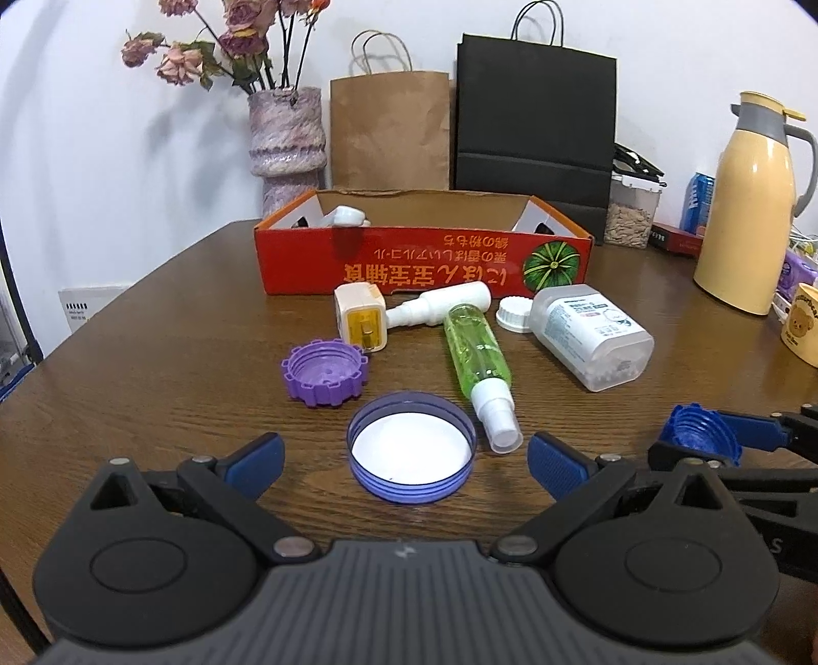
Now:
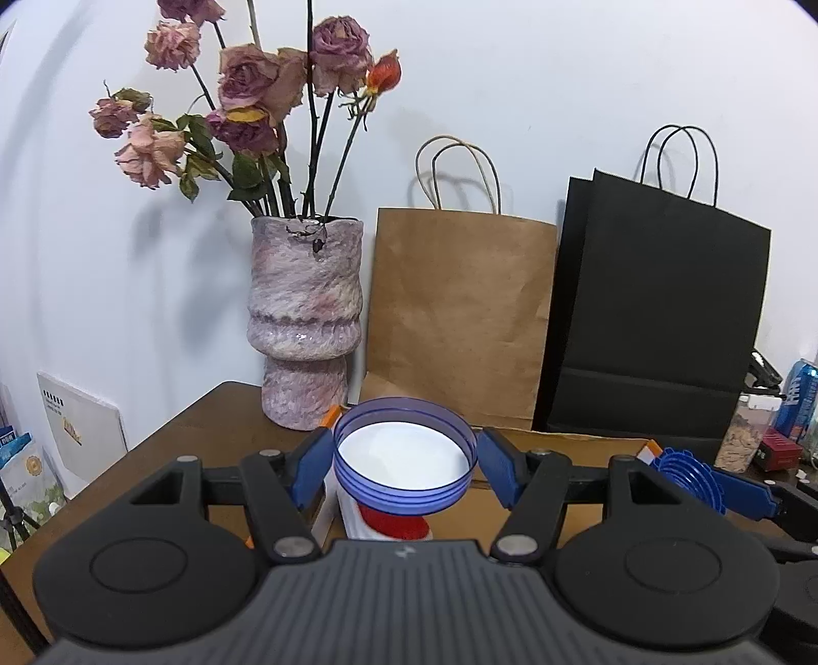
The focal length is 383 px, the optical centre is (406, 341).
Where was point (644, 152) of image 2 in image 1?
[516, 22]
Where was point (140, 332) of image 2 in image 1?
[158, 212]
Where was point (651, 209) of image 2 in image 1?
[510, 53]
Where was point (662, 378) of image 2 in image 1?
[536, 157]
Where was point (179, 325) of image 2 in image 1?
[191, 194]
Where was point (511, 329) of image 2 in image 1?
[424, 138]
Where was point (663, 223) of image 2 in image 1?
[518, 59]
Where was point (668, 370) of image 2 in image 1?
[540, 151]
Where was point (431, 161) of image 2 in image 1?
[362, 47]
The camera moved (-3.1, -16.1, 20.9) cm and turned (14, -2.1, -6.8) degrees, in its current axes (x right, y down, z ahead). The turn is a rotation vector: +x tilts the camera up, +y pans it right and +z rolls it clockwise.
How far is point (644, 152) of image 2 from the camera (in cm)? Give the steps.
Match in image 1: (516, 22)
Lens distortion: too large to triangulate
Depth ≈ 36.7 cm
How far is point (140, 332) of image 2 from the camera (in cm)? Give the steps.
Match in image 1: (158, 212)
Lens distortion: too large to triangulate
Depth ≈ 56.4 cm
